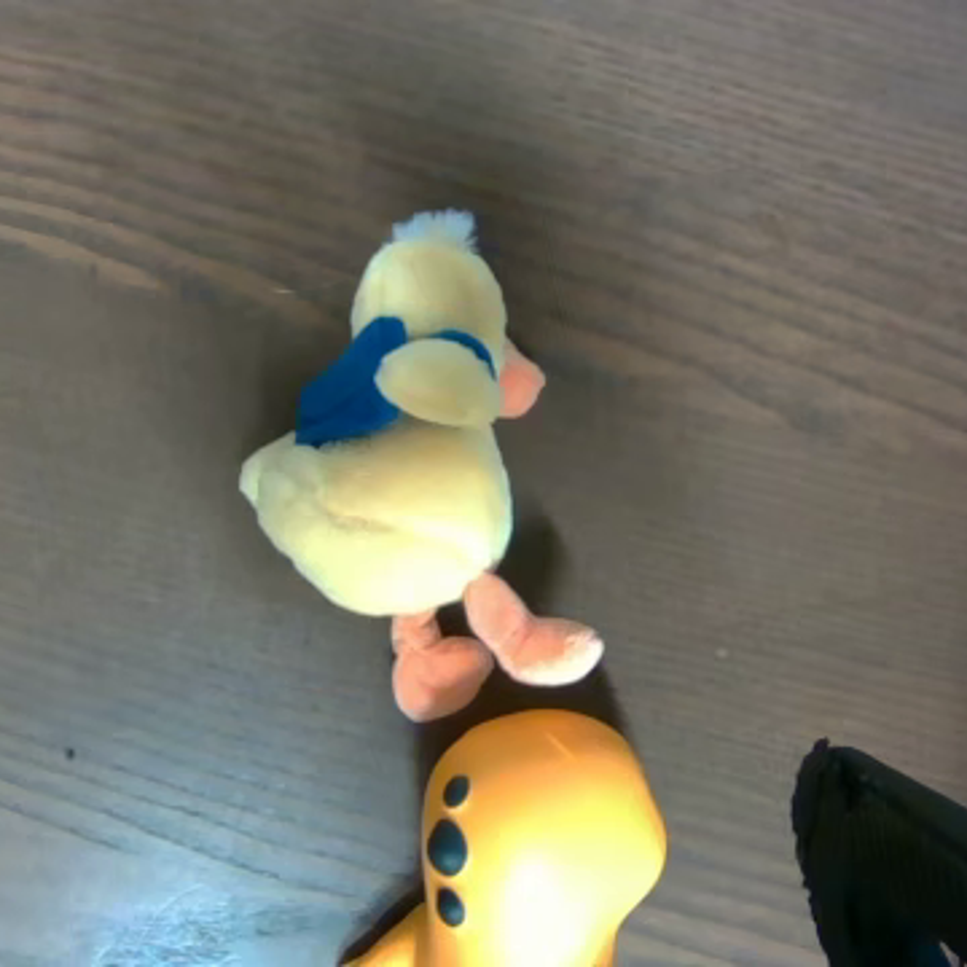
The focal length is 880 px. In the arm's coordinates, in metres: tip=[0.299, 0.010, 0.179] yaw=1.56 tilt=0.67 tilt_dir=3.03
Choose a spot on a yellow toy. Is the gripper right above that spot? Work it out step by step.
Yellow toy: pixel (546, 844)
Going straight down, the gripper lands at: (325, 712)
Gap right in the picture ≈ 0.054 m
Gap up in the picture ≈ -0.029 m
Picture right, in the arm's axes = (cos(yaw), sin(yaw)) = (cos(1.56), sin(1.56)) = (0.011, 1.000)
Picture up, in the arm's axes = (-sin(yaw), cos(yaw)) = (-1.000, 0.011)
Move = gap right · picture right + gap up · picture up = 0.054 · (0.011, 1.000) + (-0.029) · (-1.000, 0.011) = (0.030, 0.054) m
Target = tip + move = (0.299, 0.010) + (0.030, 0.054) = (0.329, 0.064) m
Distance to move = √(0.030² + 0.054²) = 0.062 m
Lined up (within 0.02 m)? 0.062 ≥ 0.02, so no
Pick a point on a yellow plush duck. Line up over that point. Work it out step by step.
Yellow plush duck: pixel (374, 487)
Going straight down, the gripper lands at: (325, 712)
Gap right in the picture ≈ 0.010 m
Gap up in the picture ≈ 0.061 m
Picture right, in the arm's axes = (cos(yaw), sin(yaw)) = (cos(1.56), sin(1.56)) = (0.011, 1.000)
Picture up, in the arm's axes = (-sin(yaw), cos(yaw)) = (-1.000, 0.011)
Move = gap right · picture right + gap up · picture up = 0.010 · (0.011, 1.000) + 0.061 · (-1.000, 0.011) = (-0.061, 0.011) m
Target = tip + move = (0.299, 0.010) + (-0.061, 0.011) = (0.238, 0.021) m
Distance to move = √((-0.061)² + 0.011²) = 0.062 m
Lined up already (within 0.02 m)? 0.062 ≥ 0.02, so no
